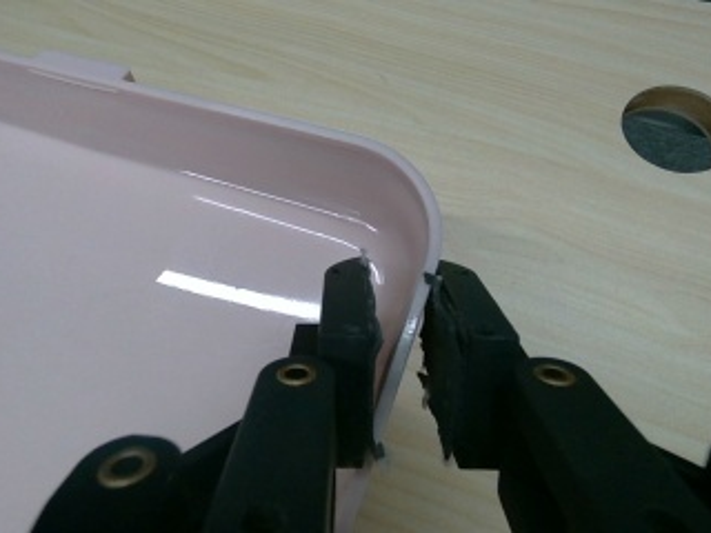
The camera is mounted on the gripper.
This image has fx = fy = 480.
Q: Need depth of the spot at pixel (41,431) from the camera. Measure in mm. No need to be exact. Say it as you would aloud.
A: One hundred sixty-four millimetres.
Q: Guess how far the spot at pixel (587,58) is from the lens. Measure in mm. No need to be exact. Say it as you would aloud.
A: Two hundred forty-six millimetres.
Q: I want to know how far the spot at pixel (647,387) is from the camera. Measure in mm. No need to be exact. Say it as you would aloud.
A: One hundred eighty-five millimetres.
Q: Ranking the spot at pixel (676,69) and the spot at pixel (143,356) by distance from the camera, which comes out farther?
A: The spot at pixel (676,69).
Q: camera to the spot at pixel (567,96) distance pls
Measure in mm. No need to be exact. Say it as you would aloud.
A: Two hundred thirty-eight millimetres.
Q: how far between the spot at pixel (567,96) and the spot at pixel (676,69)
Measure in mm. No need to be exact. Say it as you would aloud.
A: Fifty-six millimetres.
Q: Tell me how far into the scene the spot at pixel (596,45) sits, measured from the camera. Measure in mm. No need to be exact. Say it as you would aloud.
A: Two hundred forty-eight millimetres.
